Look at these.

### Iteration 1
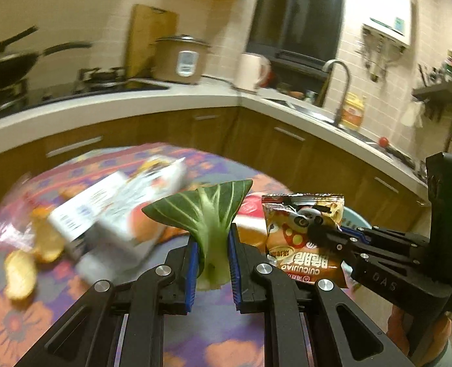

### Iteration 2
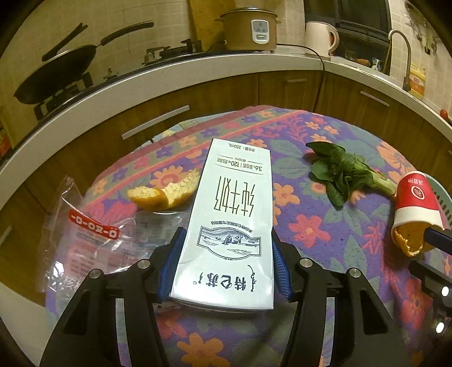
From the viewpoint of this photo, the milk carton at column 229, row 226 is 104mm away.
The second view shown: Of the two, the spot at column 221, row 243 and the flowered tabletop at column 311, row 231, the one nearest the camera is the spot at column 221, row 243.
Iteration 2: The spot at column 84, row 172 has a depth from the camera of 238mm.
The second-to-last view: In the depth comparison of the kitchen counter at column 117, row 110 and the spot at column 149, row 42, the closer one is the kitchen counter at column 117, row 110.
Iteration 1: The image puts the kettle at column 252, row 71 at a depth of 983mm.
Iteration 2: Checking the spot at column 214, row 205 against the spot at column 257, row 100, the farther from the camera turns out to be the spot at column 257, row 100.
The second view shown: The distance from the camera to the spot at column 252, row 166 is 138mm.
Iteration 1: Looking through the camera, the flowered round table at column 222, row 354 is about 141mm away.
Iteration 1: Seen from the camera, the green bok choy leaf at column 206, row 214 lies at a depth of 108mm.
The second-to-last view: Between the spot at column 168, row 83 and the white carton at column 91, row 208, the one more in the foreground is the white carton at column 91, row 208.
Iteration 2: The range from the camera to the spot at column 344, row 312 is 46mm.
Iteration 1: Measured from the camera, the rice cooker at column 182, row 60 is 758mm away.
